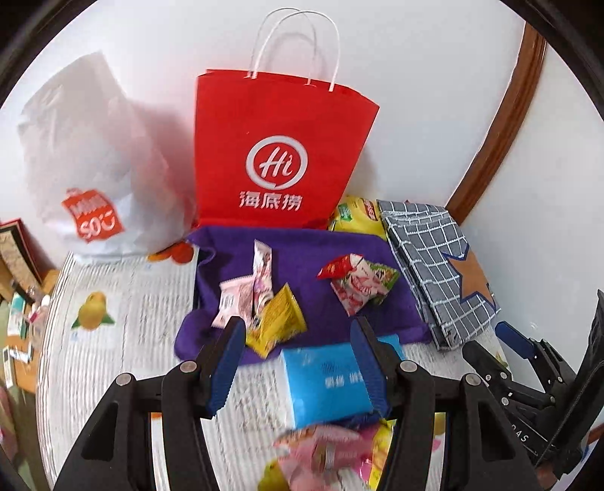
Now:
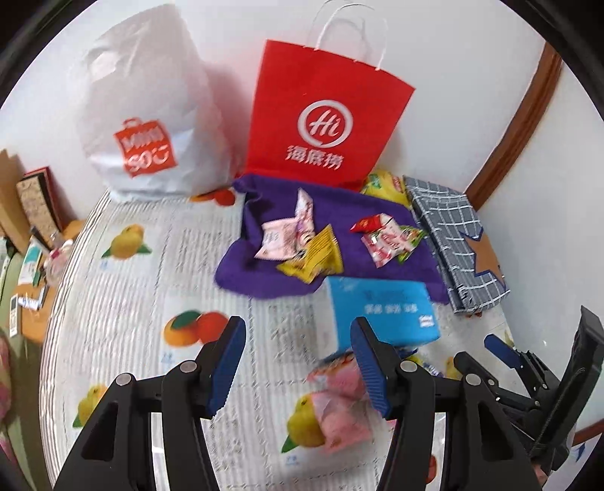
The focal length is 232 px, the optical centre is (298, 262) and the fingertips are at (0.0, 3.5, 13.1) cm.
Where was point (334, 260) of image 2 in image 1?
[296, 320]
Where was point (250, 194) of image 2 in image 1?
[203, 253]
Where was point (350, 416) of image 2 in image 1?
[318, 481]
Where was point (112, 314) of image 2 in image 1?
[88, 386]
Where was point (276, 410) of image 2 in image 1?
[246, 474]
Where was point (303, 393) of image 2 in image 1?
[271, 458]
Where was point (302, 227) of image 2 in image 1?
[259, 286]
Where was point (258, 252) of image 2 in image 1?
[215, 319]
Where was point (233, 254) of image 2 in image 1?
[188, 327]
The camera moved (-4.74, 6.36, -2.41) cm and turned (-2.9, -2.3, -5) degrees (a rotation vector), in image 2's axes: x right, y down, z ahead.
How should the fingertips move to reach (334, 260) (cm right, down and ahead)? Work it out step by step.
In image 1: (296, 320)
Lens distortion: small
Corrected for the turn = (296, 320) rotated by (2.9, 2.3, 5) degrees = (301, 308)
Disparity in y = 308 - 260 = 48 px
Pixels from centre = 308 - 262 = 46 px
Depth = (focal length × move down - pixels from centre × move ahead) / disparity = (232 × 6.36 - 46 × (-2.41)) / 48 = (1475.52 - (-110.86)) / 48 = 1586.38 / 48 = 33.0 cm
Right of the camera ≈ 5.3 cm
Down from the camera ≈ -0.4 cm
From the fingertips = (right, down, depth) - fingertips = (5.3, -0.4, 33.0) - (0.0, 3.5, 13.1) = (5.3, -3.9, 19.9) cm
Between the fingers? no
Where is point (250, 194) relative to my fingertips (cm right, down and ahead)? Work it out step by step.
In image 1: (203, 253)
Lens distortion: small
Corrected for the turn = (203, 253) rotated by (2.9, 2.3, 5) degrees = (215, 234)
Disparity in y = 234 - 194 = 40 px
Pixels from centre = 234 - 262 = -28 px
Depth = (focal length × move down - pixels from centre × move ahead) / disparity = (232 × 6.36 - (-28) × (-2.41)) / 40 = (1475.52 - 67.48) / 40 = 1408.04 / 40 = 35.2 cm
Right of the camera ≈ -7.5 cm
Down from the camera ≈ -10.7 cm
From the fingertips = (right, down, depth) - fingertips = (-7.5, -10.7, 35.2) - (0.0, 3.5, 13.1) = (-7.5, -14.2, 22.1) cm
Between the fingers? no
